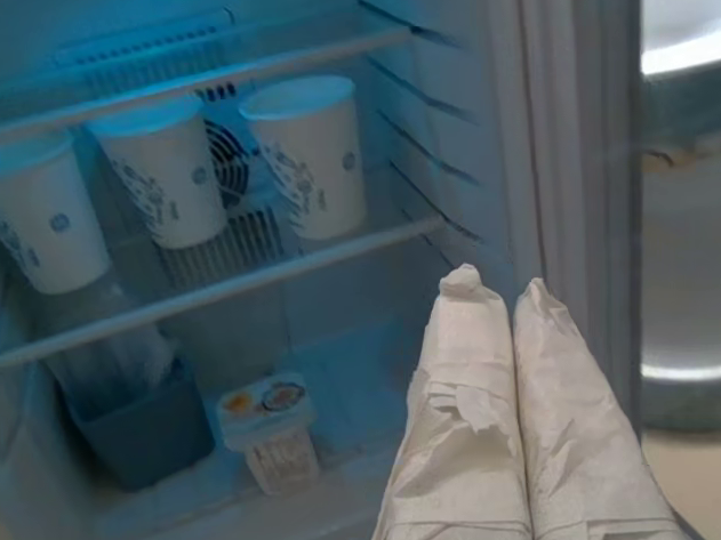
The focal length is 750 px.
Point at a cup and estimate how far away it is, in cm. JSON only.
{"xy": [299, 114], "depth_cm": 43.6}
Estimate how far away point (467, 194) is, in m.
0.438
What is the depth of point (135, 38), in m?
0.487
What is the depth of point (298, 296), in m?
0.626
